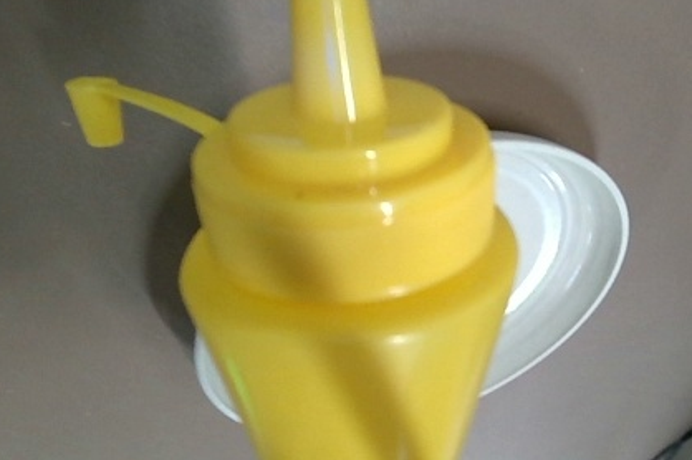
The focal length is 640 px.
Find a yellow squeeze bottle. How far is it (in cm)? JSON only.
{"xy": [348, 268], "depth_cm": 7.0}
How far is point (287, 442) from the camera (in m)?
0.078
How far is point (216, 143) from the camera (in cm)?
8.2
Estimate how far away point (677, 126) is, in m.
0.297
